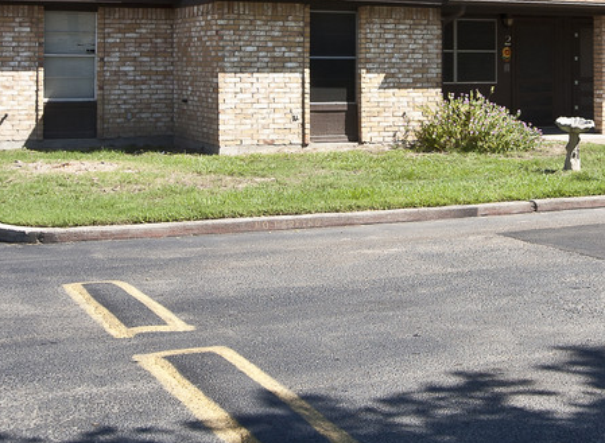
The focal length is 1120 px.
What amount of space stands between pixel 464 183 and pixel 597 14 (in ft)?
31.5

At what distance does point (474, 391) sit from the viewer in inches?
234

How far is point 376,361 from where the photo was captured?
6547 mm

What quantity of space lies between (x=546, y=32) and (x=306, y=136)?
22.8 feet

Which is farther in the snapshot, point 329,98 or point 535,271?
point 329,98

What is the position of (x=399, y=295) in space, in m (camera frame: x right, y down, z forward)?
(0.73, 0.56, 8.43)

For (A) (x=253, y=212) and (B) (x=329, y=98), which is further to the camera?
(B) (x=329, y=98)

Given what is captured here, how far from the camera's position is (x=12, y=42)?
20.8m

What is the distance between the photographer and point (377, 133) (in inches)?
818

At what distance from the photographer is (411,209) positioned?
1304 centimetres

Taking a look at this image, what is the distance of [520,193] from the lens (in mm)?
14123

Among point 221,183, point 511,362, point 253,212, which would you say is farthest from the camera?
point 221,183

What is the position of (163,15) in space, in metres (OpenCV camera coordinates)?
(-2.68, -4.01, 21.83)

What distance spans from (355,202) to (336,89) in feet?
25.6

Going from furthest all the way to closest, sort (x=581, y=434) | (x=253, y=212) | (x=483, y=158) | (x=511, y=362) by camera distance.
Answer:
(x=483, y=158), (x=253, y=212), (x=511, y=362), (x=581, y=434)

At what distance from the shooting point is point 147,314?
26.0 ft

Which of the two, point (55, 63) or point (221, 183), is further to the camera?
point (55, 63)

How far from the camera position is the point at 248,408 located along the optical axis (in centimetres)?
568

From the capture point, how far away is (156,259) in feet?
34.1

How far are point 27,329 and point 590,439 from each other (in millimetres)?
3877

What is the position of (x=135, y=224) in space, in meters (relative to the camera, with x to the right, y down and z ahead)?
(-1.75, 0.02, 11.95)

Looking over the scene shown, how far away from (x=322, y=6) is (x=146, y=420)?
1553cm

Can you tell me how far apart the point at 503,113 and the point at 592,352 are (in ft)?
44.8
